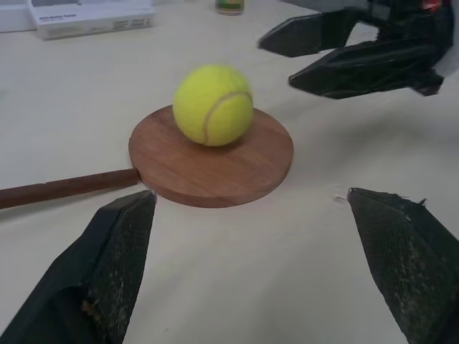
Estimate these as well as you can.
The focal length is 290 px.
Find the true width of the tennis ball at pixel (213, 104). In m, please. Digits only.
0.062
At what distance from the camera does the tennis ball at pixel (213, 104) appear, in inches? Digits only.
8.2
